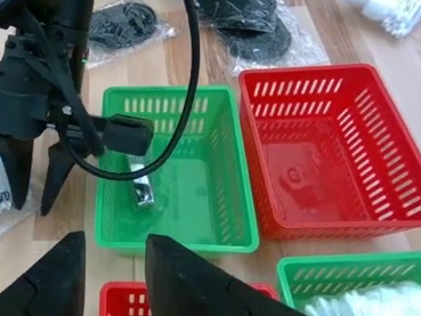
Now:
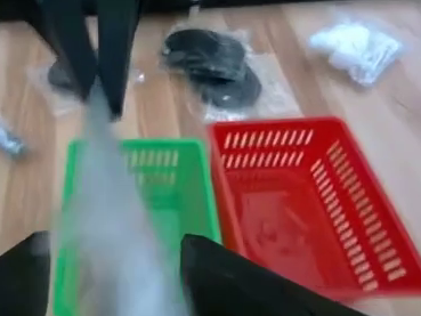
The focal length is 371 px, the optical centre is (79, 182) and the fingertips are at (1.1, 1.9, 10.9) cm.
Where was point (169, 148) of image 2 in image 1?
[199, 96]
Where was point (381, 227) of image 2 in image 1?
[403, 169]
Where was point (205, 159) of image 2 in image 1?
[235, 108]
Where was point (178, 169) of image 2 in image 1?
[207, 116]
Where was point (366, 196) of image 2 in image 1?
[391, 140]
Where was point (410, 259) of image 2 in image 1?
out of view
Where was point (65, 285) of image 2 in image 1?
[104, 215]
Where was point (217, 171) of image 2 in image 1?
[246, 119]
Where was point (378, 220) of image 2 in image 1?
[401, 163]
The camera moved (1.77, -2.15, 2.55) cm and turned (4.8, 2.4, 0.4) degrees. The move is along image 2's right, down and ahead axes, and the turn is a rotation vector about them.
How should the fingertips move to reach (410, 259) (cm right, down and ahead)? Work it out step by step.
Match in image 1: out of view, so can't triangulate
Depth by eye ≈ 24.2 cm
Right of the camera ≈ 21.9 cm
Down from the camera ≈ 5.1 cm
Offset = (right, down, depth) - fingertips = (21.9, 5.1, 24.2) - (1.1, 1.9, 10.9) = (20.8, 3.2, 13.3) cm
Would the fingertips close on that exact spot? no
